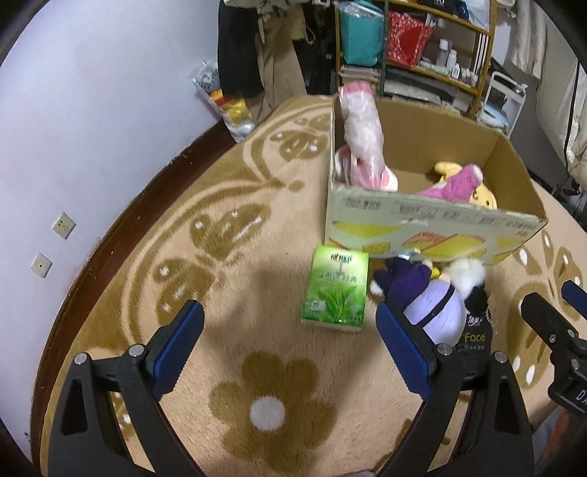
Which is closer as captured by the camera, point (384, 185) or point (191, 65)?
point (384, 185)

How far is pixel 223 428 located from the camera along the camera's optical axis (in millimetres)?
151

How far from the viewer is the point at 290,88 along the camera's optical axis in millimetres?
901

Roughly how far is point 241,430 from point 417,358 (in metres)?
0.182

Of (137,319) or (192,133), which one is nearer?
(137,319)

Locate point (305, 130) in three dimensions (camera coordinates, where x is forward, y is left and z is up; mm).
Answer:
(388, -29, 203)

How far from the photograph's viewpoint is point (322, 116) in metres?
0.417

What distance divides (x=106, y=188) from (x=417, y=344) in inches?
42.87

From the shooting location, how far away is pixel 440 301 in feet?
0.533

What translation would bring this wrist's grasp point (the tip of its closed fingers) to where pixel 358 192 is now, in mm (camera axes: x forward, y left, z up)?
(11, -44, 65)

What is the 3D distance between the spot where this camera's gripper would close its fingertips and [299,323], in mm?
90

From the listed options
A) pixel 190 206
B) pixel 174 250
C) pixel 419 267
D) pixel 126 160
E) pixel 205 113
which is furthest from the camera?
pixel 205 113

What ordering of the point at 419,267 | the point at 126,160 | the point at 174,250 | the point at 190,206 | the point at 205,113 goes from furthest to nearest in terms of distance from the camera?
the point at 205,113, the point at 126,160, the point at 190,206, the point at 174,250, the point at 419,267

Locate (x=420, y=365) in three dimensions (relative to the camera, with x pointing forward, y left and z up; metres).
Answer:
(0.061, -0.046, -0.044)

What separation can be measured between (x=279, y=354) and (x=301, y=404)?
0.177 feet

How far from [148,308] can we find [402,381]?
29.3cm

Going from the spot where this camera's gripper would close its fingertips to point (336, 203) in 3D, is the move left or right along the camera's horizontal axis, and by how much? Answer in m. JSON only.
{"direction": "right", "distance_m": 0.033}

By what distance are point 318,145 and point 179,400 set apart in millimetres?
396

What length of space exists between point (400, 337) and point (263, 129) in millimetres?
437

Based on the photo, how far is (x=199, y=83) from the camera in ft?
2.561

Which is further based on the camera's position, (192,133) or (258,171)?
(192,133)

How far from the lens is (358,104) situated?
16.9 centimetres

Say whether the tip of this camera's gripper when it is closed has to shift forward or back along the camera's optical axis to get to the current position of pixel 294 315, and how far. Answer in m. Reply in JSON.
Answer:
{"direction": "forward", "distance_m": 0.081}

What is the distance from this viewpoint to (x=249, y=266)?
234mm

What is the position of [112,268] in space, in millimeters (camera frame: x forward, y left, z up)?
(799, 818, -134)

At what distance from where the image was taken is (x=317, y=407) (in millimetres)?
161

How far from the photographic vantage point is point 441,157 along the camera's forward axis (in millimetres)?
245
